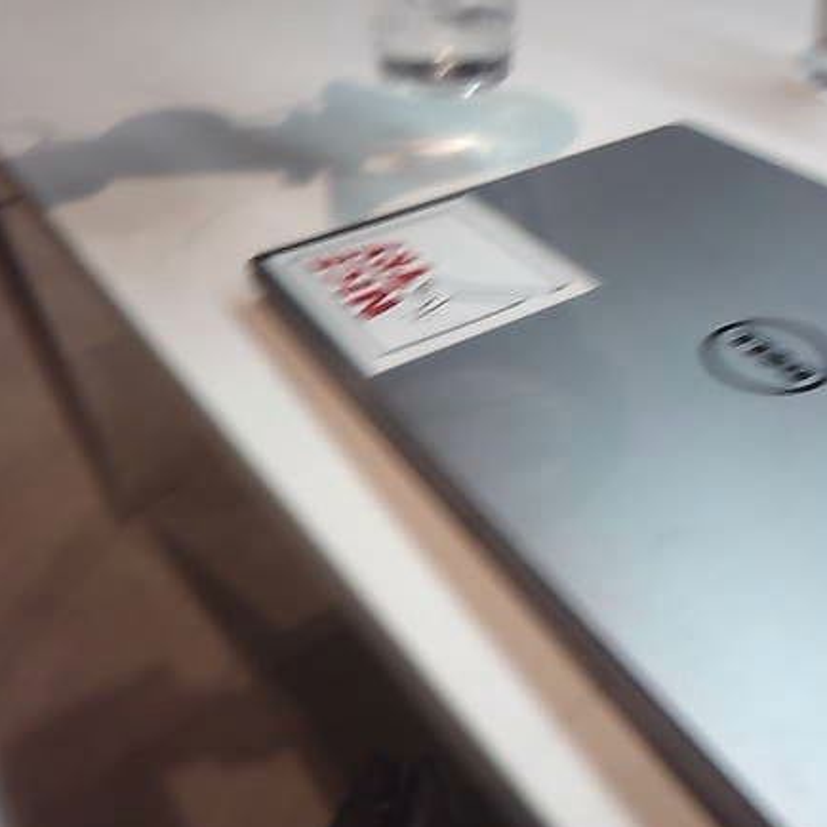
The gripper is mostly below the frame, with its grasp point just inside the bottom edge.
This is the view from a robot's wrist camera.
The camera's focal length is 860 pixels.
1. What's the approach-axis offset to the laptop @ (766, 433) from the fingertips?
around 154 millimetres
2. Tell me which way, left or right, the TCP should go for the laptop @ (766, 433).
right
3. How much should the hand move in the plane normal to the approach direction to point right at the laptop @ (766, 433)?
right: 84 millimetres; down: 42 millimetres
